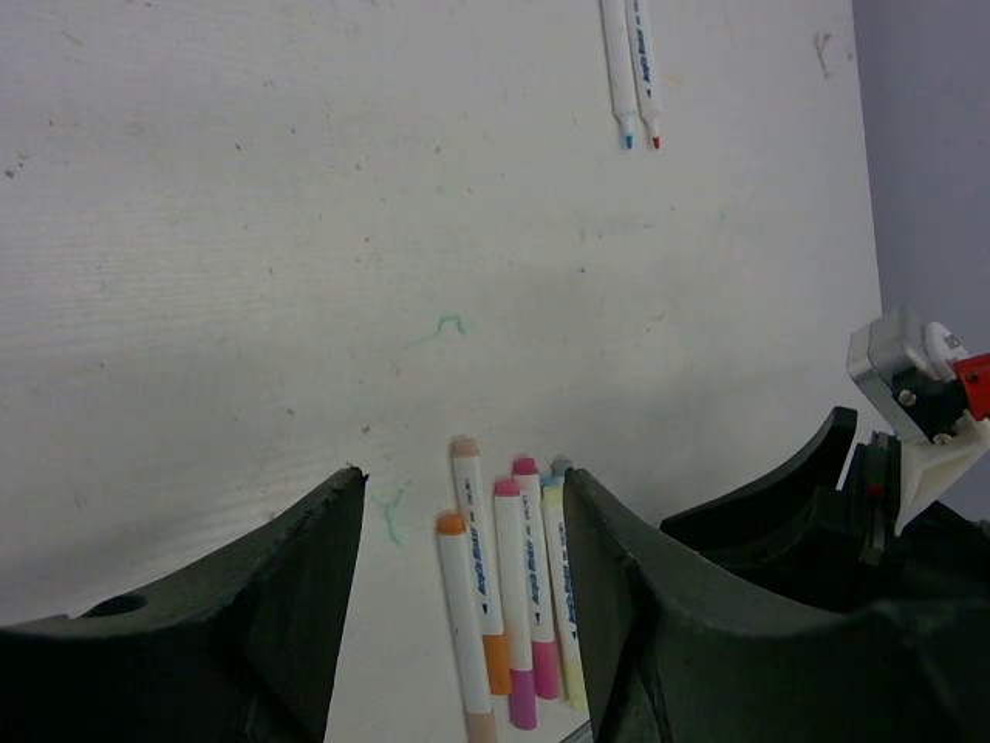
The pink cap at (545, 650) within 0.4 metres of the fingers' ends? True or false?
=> true
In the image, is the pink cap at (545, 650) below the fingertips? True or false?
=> true
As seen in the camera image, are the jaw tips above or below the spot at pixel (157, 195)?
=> below
